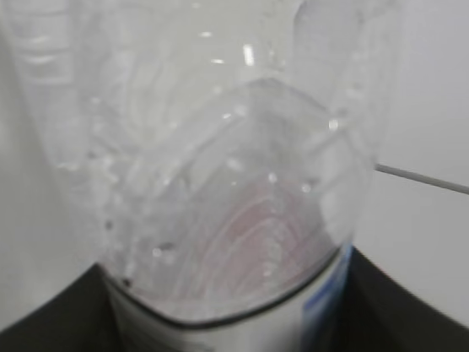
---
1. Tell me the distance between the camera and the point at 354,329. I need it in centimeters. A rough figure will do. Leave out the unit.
8
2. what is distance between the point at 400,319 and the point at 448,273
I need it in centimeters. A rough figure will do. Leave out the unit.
29
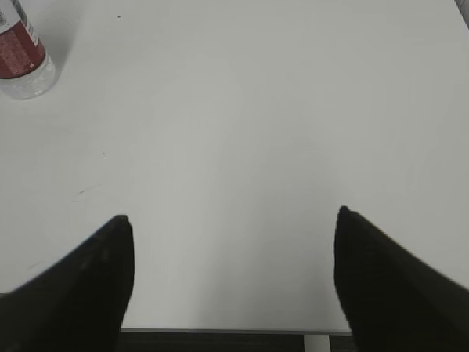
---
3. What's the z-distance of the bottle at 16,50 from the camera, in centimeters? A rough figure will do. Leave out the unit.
38
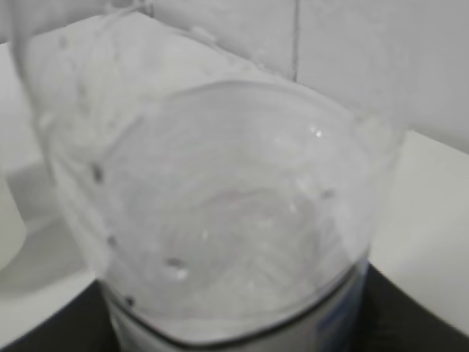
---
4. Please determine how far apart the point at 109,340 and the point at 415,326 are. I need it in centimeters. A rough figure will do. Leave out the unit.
5
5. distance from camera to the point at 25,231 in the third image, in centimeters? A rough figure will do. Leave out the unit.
34
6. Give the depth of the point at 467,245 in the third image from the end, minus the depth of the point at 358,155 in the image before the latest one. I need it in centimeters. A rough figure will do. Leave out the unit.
-5
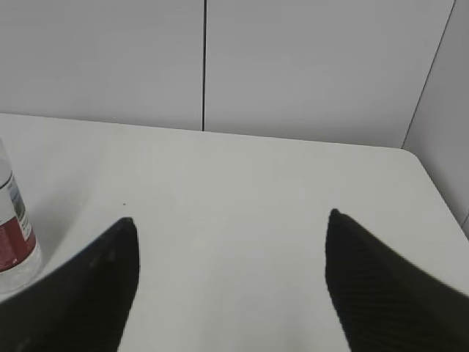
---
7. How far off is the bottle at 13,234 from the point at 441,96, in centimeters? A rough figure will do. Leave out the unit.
60
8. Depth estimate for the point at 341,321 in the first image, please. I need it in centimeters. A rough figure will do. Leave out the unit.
9
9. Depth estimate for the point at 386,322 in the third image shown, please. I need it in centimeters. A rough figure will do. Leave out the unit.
8
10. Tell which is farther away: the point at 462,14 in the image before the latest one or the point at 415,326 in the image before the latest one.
point at 462,14 in the image before the latest one
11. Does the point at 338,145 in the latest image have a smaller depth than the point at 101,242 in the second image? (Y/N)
N
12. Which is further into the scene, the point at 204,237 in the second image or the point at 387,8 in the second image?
point at 387,8 in the second image
